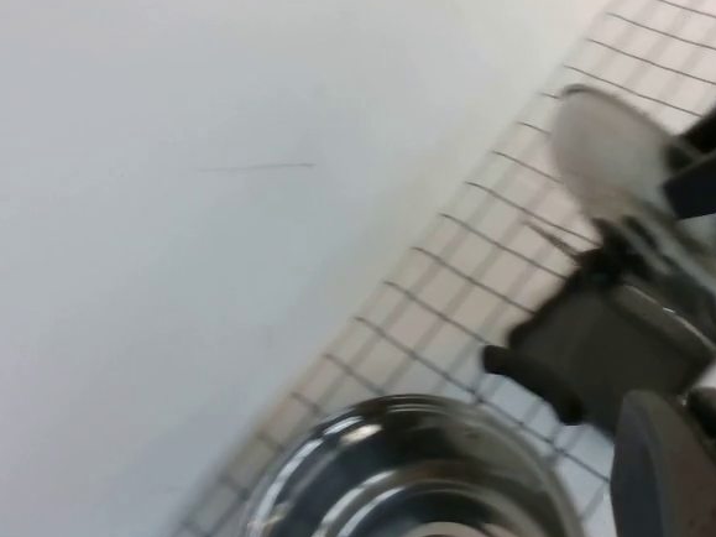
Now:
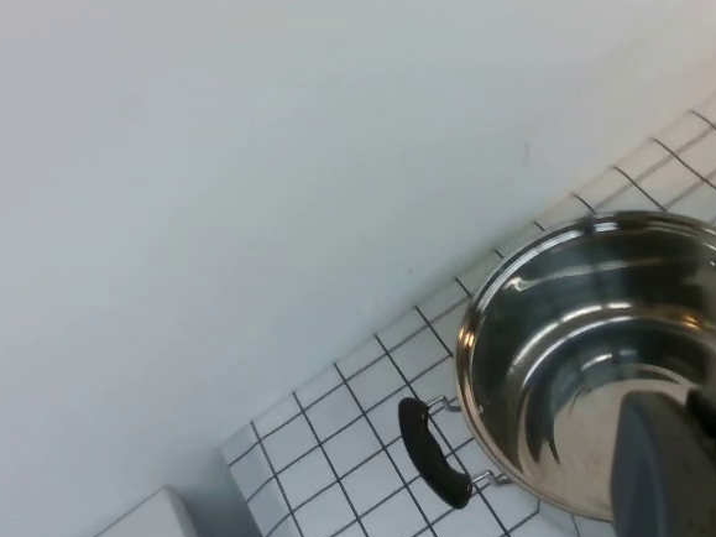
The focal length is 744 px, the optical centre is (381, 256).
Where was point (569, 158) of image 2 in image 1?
[313, 322]
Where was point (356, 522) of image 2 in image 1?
out of view
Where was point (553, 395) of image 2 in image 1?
out of view
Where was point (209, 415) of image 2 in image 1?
out of view
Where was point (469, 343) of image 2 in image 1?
out of view
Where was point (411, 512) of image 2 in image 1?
out of view
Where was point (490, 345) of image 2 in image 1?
out of view
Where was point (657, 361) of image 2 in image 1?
[441, 525]
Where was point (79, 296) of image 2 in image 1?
out of view
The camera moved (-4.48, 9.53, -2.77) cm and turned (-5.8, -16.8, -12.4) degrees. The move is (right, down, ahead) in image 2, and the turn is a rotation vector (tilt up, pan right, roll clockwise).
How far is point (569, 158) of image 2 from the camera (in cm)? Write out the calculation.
Same point in image 1: (313, 322)
Lens distortion: small
With the camera's turn undone = (313, 322) rotated by (5.8, 16.8, 12.4) degrees = (527, 255)
Shift in y = 255 - 158 = 97 px
Pixels from centre = 255 - 256 = -1 px
Depth = (focal length * move down - pixels from centre * move ahead) / shift = (744 * 9.53 - (-1) * (-2.77)) / 97 = (7090.32 - 2.77) / 97 = 7087.55 / 97 = 73.1 cm
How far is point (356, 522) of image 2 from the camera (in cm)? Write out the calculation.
Same point in image 1: out of view, so can't triangulate
Depth ≈ 64.9 cm
